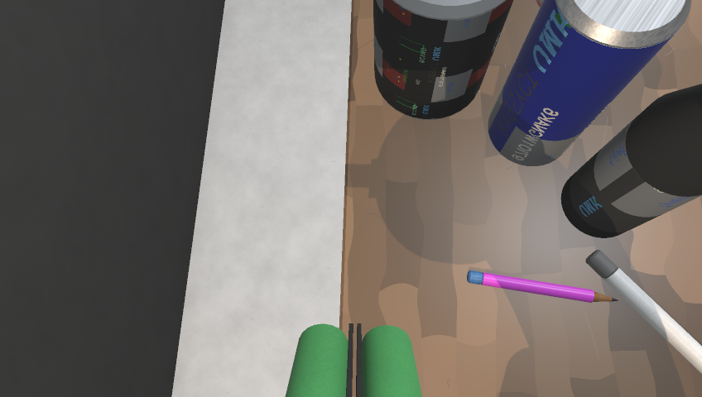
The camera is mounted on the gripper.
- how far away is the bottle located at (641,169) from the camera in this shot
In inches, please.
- 8.4 inches
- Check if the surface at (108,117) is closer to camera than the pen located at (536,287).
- No
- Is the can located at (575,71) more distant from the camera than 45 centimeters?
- No
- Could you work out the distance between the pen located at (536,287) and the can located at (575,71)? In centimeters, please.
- 12.9 centimeters
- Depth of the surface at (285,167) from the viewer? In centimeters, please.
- 98.8 centimeters
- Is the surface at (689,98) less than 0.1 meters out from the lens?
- No
